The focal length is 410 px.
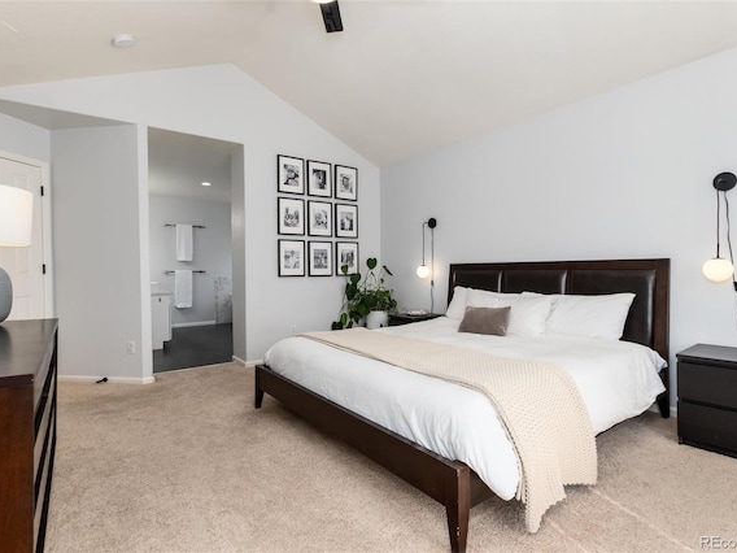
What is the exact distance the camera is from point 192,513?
6.13 feet

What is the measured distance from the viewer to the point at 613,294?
125 inches

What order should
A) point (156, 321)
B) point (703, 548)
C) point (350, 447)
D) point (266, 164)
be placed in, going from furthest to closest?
1. point (156, 321)
2. point (266, 164)
3. point (350, 447)
4. point (703, 548)

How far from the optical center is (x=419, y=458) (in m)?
1.75

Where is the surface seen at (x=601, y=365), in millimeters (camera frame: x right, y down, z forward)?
(1343, 513, 2346)

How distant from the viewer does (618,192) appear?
331cm

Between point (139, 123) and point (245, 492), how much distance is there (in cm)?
358

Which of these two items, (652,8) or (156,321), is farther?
(156,321)

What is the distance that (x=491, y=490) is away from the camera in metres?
1.65

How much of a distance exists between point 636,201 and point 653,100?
0.76 meters

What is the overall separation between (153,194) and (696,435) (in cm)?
824

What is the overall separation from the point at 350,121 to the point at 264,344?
2844mm

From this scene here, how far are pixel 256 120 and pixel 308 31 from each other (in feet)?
4.42

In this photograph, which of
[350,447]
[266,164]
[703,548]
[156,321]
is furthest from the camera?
[156,321]

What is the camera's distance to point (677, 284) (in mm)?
2985

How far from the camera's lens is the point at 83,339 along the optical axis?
13.3 feet

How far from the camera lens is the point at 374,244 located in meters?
5.75

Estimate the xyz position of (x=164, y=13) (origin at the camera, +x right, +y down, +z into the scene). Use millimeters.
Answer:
(-1523, -1957, 3027)

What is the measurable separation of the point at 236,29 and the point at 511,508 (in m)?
4.19

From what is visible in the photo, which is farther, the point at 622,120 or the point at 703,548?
the point at 622,120

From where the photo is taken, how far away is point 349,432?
2.21 metres

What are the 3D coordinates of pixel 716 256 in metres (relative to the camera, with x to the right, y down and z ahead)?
(2.38, -0.14, 2.78)

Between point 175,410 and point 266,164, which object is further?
point 266,164
